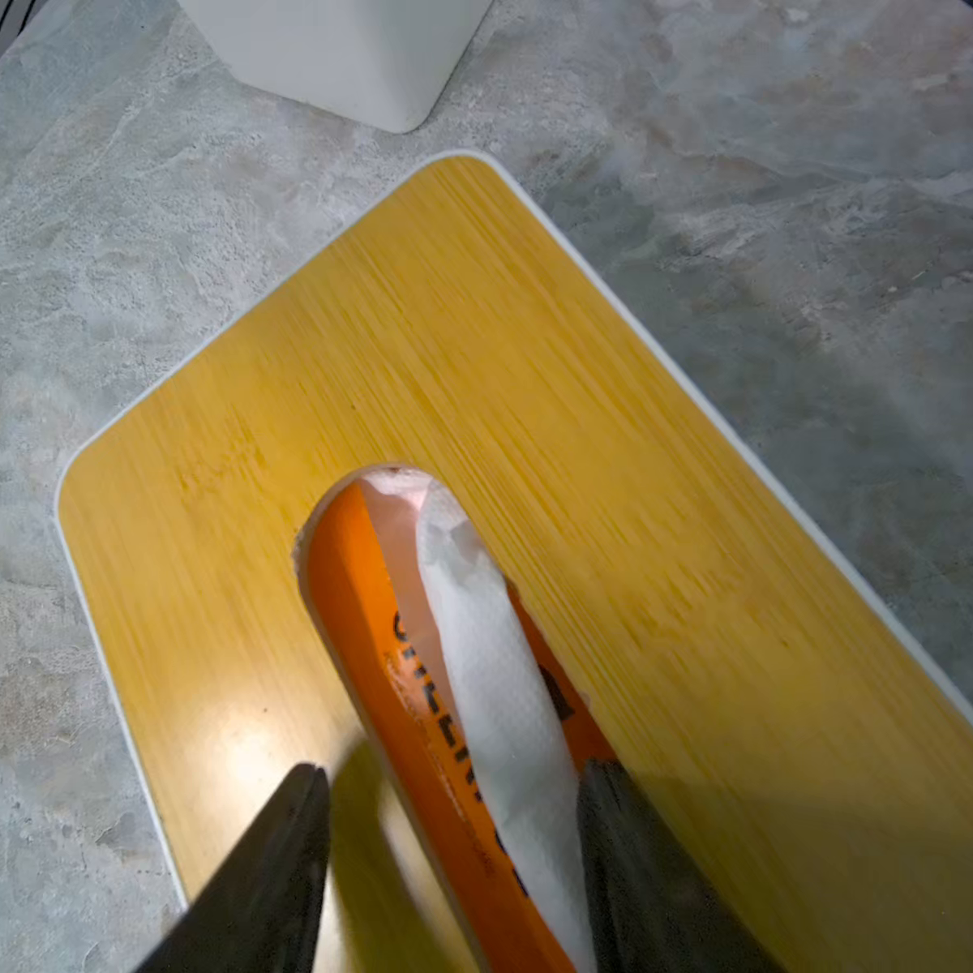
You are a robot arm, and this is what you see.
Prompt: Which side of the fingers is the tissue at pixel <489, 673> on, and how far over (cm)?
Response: 0.7 centimeters to the right

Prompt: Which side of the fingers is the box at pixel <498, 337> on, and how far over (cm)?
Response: 1.0 centimeters to the right

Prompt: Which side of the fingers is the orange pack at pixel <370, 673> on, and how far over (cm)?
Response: 1.5 centimeters to the left

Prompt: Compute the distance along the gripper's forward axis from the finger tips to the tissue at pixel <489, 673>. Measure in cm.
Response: 0.6 centimeters

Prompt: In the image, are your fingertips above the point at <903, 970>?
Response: yes

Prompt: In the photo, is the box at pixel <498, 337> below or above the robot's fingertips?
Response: above

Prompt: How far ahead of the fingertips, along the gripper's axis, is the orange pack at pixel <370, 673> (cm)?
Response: 1.5 centimeters

